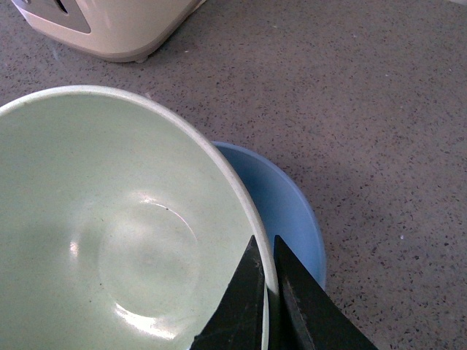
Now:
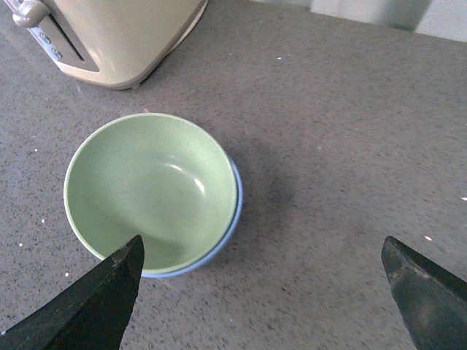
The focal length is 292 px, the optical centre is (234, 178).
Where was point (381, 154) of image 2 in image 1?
out of view
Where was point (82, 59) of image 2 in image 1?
[65, 10]
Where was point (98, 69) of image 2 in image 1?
[89, 29]
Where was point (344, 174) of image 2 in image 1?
[448, 221]
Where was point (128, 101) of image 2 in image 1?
[129, 81]
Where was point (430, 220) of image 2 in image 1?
out of view
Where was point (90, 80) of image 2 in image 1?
[73, 43]
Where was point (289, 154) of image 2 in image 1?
[368, 184]
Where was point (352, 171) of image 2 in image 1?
[458, 217]
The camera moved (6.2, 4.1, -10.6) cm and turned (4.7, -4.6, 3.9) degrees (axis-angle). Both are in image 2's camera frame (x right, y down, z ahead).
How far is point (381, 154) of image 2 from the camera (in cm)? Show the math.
In image 1: out of view, so can't triangulate
Depth ~ 31.0 cm
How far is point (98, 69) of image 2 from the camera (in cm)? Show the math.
In image 1: (89, 29)
Lens distortion: small
With the camera's turn undone = (89, 29) rotated by (-4.7, 4.6, -3.9) degrees = (113, 71)
Disparity in x = 113 - 98 = 15 px
Pixels from centre = 113 - 234 = -121 px
Depth = (focal length * move right - pixels from centre * move ahead) / disparity = (292 * 6.2 - (-121) * (-10.6)) / 15 = (1810.4 - 1282.6) / 15 = 527.8 / 15 = 35.2 cm
